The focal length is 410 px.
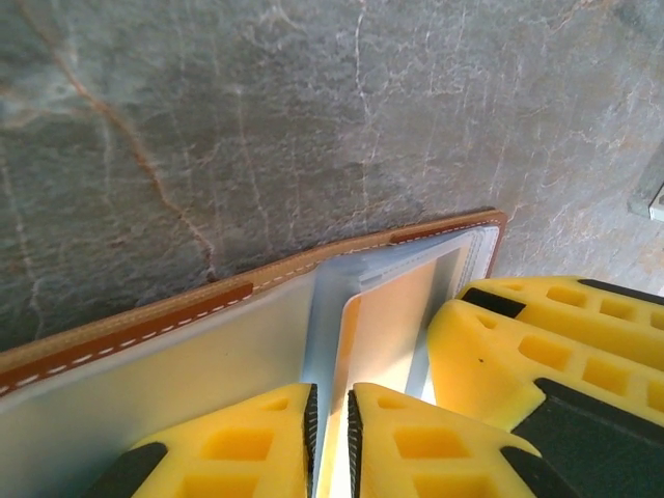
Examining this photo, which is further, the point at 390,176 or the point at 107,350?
the point at 390,176

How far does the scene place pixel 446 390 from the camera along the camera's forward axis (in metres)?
0.105

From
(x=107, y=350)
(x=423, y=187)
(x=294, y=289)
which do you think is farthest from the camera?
(x=423, y=187)

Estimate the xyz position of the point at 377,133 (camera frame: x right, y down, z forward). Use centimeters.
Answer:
(1.1, -2.5, 8.7)

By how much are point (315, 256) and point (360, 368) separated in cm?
3.4

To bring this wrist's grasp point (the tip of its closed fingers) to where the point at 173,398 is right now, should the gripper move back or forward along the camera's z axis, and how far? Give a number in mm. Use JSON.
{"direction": "back", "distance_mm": 22}

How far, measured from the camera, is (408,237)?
4.23 inches

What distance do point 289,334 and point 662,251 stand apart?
1.598 feet

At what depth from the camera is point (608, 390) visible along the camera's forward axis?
0.086 meters

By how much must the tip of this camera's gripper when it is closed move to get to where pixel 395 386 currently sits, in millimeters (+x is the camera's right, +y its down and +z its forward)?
(20, 7, 32)

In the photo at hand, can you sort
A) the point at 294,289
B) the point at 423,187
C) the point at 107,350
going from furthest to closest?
1. the point at 423,187
2. the point at 294,289
3. the point at 107,350

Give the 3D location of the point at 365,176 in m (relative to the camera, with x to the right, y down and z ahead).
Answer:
(0.009, -0.016, 0.090)

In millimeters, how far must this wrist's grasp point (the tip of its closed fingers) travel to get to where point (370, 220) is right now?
43

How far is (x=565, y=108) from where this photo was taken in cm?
13.9

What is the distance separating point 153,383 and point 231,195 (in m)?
0.034

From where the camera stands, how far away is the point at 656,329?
0.331ft

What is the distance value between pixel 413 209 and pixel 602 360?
2.16 inches

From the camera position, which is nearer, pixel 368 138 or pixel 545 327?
pixel 368 138

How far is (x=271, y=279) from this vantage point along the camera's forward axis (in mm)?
81

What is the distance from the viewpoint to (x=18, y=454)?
5.7 centimetres

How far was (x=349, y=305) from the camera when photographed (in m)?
0.084

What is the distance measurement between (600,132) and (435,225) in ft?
0.355

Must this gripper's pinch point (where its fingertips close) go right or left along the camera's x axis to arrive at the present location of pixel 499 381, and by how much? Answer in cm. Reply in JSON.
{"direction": "right", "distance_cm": 3.6}

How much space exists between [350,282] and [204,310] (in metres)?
0.029

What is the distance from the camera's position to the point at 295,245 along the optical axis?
0.281ft

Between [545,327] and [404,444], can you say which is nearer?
[404,444]

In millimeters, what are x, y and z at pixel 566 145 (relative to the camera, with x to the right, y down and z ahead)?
(91, -39, 153)
